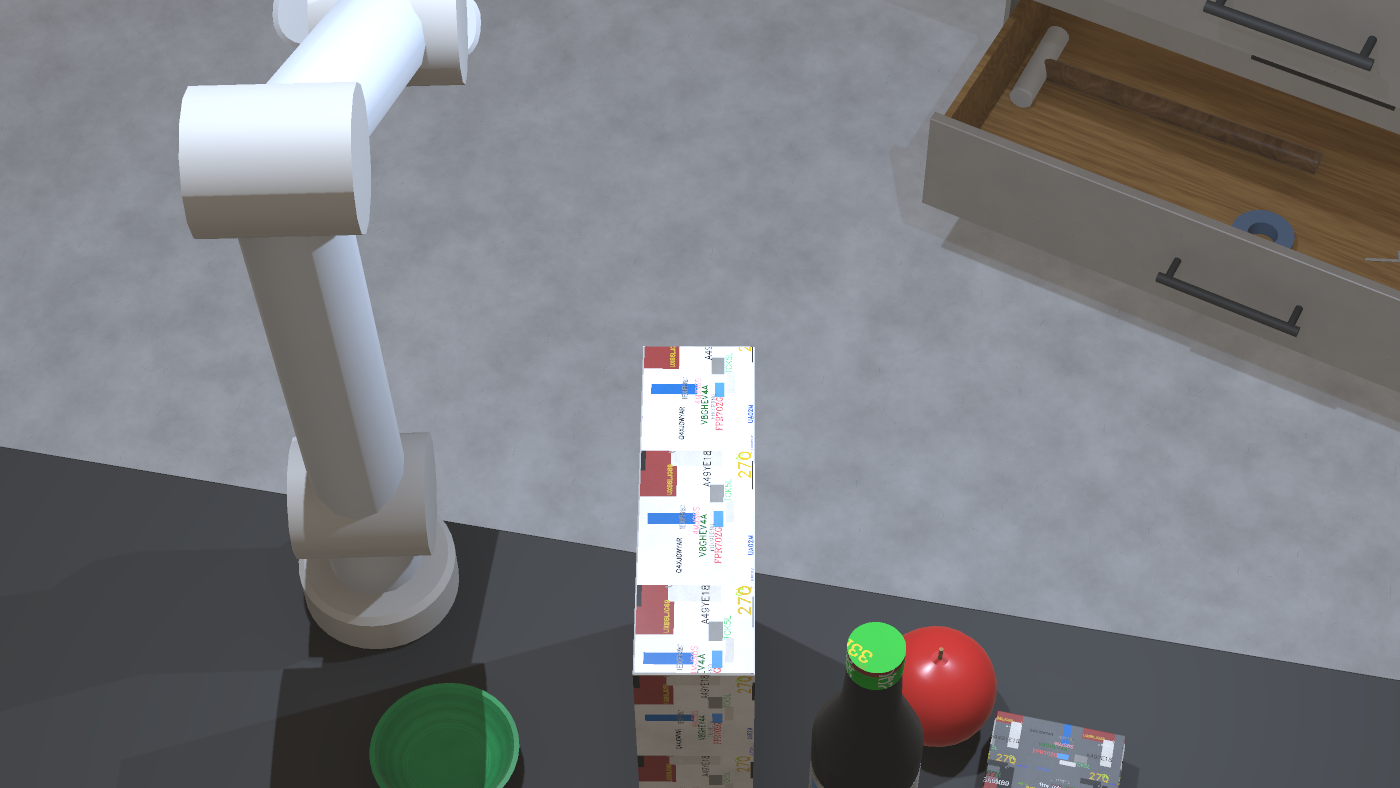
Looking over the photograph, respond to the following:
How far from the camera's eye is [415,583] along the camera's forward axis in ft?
4.899

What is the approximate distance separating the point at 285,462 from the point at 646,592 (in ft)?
4.874

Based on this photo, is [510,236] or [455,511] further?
[510,236]

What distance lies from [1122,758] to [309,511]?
19.46 inches

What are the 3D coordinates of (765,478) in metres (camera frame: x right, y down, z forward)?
(0.070, 0.090, 2.613)

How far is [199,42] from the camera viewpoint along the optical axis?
3006 millimetres

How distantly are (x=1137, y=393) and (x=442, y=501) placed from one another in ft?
2.511

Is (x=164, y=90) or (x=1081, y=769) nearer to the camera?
(x=1081, y=769)

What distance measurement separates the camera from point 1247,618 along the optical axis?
98.62 inches

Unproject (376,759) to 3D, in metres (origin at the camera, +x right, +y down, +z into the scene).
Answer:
(-0.190, 0.215, 1.438)

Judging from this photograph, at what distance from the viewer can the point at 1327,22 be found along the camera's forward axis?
211.3cm

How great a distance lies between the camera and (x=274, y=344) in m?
1.271

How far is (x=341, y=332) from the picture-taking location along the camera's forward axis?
125.5 cm

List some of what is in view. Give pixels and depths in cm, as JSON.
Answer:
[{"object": "box", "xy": [696, 569], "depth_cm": 121.3}, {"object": "bottle", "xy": [868, 719], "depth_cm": 126.6}]

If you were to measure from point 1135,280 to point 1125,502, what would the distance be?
23.6cm

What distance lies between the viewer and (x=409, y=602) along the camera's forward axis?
148.5cm

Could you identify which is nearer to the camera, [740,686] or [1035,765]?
[740,686]

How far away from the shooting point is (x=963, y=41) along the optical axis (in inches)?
118.01
